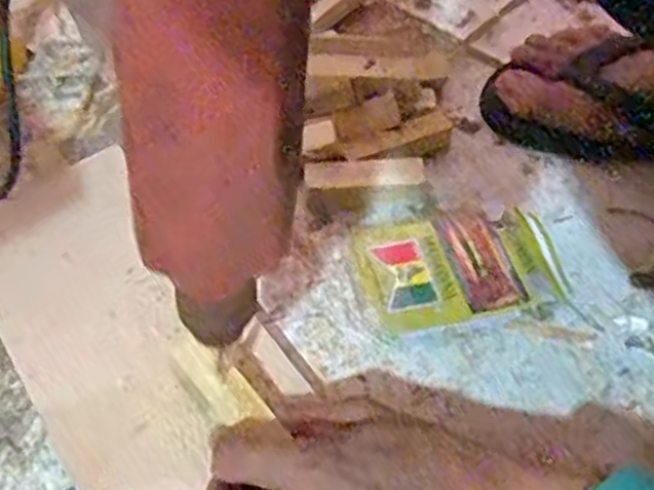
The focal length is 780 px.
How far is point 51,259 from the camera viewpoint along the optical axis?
0.45 m

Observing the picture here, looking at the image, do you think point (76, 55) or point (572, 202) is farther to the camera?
point (76, 55)

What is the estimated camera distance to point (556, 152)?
52.3 cm

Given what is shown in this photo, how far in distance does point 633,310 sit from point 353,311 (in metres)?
0.15

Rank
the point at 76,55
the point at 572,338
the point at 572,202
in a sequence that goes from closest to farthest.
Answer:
the point at 572,338 < the point at 572,202 < the point at 76,55

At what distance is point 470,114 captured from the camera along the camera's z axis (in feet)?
1.80

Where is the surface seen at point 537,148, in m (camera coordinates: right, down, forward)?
(0.138, -0.066, 0.528)

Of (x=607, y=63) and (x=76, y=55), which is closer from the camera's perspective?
(x=607, y=63)

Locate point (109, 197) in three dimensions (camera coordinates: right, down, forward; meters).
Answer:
(-0.137, -0.030, 0.480)

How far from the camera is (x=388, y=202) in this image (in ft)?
1.64

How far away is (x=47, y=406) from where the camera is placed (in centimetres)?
40.2

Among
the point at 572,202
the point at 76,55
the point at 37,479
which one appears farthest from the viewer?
the point at 76,55

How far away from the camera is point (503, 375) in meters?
0.43

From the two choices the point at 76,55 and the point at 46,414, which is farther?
the point at 76,55

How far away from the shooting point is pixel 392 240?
47.1cm

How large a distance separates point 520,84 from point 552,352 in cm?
19.1

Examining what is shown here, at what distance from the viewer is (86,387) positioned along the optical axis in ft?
1.33

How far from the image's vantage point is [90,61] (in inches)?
22.91

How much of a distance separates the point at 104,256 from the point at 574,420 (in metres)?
0.27

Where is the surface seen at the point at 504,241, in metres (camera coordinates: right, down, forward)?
(0.104, -0.004, 0.474)

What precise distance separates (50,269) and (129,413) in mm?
107

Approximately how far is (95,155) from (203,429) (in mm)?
212

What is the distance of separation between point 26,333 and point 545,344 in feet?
0.93
